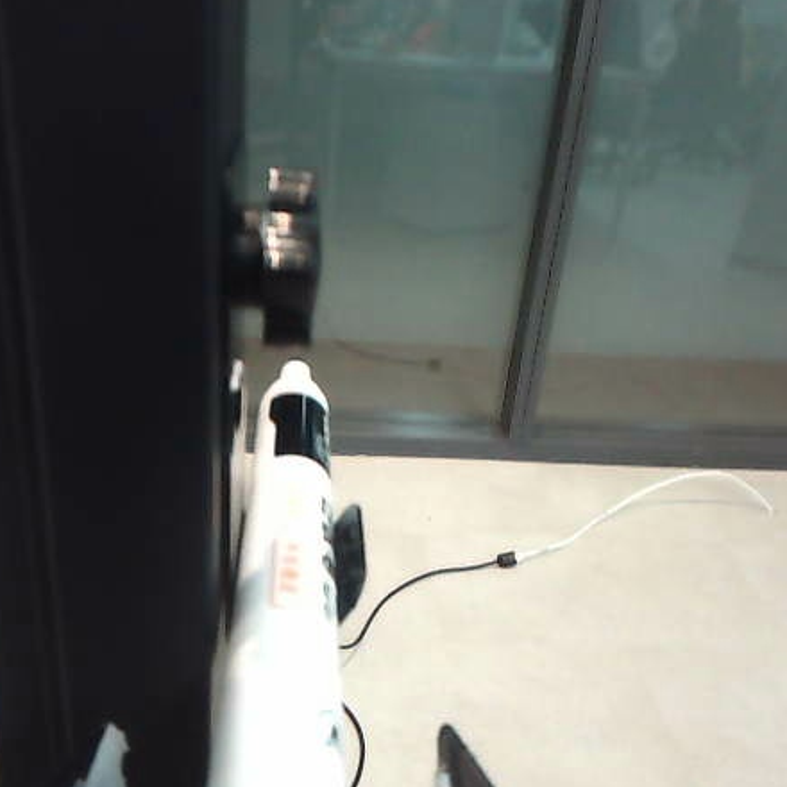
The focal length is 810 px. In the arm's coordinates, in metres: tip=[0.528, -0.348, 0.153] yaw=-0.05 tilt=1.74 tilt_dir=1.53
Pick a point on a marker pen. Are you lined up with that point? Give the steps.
Marker pen: pixel (279, 603)
Where the gripper would land if lowered straight down: (279, 737)
Gap right in the picture ≈ -0.003 m
Gap up in the picture ≈ 0.017 m
Picture right, in the arm's axes = (cos(yaw), sin(yaw)) = (cos(-0.05), sin(-0.05)) = (0.999, -0.050)
Picture up, in the arm's axes = (-sin(yaw), cos(yaw)) = (0.050, 0.999)
Move = gap right × picture right + gap up × picture up = -0.003 × (0.999, -0.050) + 0.017 × (0.050, 0.999) = (-0.002, 0.017) m
Target = tip + move = (0.528, -0.348) + (-0.002, 0.017) = (0.526, -0.331) m
Length of the move = √((-0.002)² + 0.017²) = 0.017 m
Lined up (within 0.02 m)? 0.017 < 0.02, so yes
